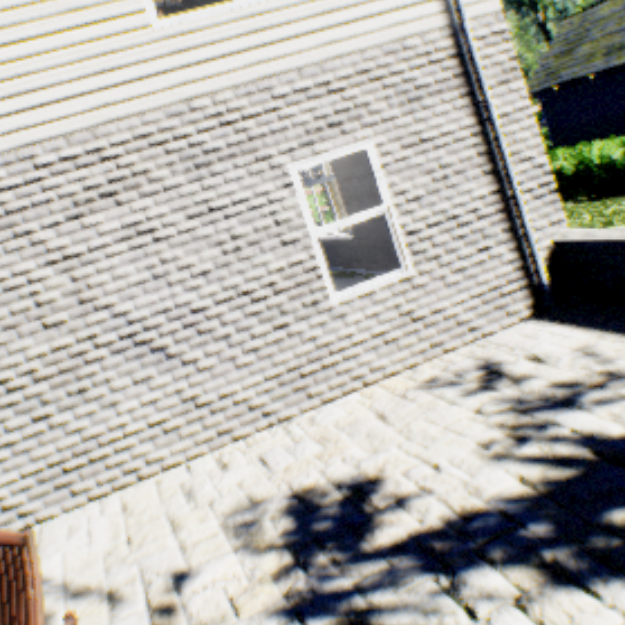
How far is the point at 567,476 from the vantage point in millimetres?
5157

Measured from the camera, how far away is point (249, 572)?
16.9 ft

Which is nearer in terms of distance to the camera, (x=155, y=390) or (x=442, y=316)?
(x=155, y=390)

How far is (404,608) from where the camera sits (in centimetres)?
433

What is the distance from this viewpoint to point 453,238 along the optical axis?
8.26 m

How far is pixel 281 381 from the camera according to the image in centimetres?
775

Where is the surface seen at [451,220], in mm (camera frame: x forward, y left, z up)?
(8240, -1557, 1085)

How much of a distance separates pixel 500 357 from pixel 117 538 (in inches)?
163

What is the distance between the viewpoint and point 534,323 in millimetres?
8469

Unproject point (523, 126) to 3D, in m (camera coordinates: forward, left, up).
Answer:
(8.44, -2.46, 2.22)

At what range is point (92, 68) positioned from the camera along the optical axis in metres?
6.77

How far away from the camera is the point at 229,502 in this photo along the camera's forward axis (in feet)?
20.6

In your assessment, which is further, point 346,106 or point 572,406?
point 346,106

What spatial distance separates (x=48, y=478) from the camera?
23.2 feet

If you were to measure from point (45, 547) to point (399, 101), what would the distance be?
5708 mm

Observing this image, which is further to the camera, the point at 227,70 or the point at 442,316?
the point at 442,316

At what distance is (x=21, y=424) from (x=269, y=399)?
2490 mm

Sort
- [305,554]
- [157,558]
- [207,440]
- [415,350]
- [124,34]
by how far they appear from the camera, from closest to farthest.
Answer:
1. [305,554]
2. [157,558]
3. [124,34]
4. [207,440]
5. [415,350]

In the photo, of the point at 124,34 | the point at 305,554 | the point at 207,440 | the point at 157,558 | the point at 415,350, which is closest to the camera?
the point at 305,554

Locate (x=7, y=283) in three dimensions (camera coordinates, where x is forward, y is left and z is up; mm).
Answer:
(6735, 2952, 296)

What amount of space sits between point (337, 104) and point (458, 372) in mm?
3109

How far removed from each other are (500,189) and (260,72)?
312cm

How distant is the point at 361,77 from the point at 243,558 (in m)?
5.04
